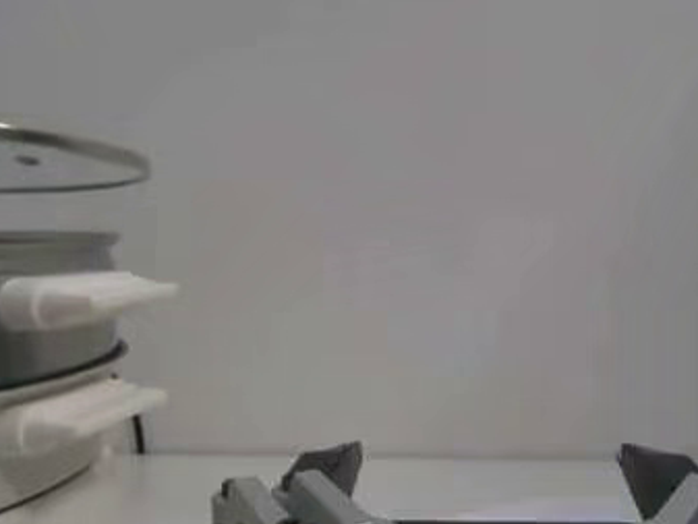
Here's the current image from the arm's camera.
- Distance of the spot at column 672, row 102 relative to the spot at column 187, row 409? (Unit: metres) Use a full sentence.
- distance from the spot at column 187, row 409 to the spot at column 672, row 102 is roughly 0.552 m
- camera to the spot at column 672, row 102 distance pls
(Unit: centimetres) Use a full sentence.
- The camera sees the spot at column 672, row 102 at a depth of 59.1 cm.
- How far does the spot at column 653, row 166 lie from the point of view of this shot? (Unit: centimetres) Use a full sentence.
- In camera coordinates, the spot at column 653, row 166 has a depth of 59.9 cm.
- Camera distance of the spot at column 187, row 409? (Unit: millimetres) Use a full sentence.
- The distance from the camera to the spot at column 187, row 409 is 703 mm.
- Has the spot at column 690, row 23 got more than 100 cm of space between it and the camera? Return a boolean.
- false
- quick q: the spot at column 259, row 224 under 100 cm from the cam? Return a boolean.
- true
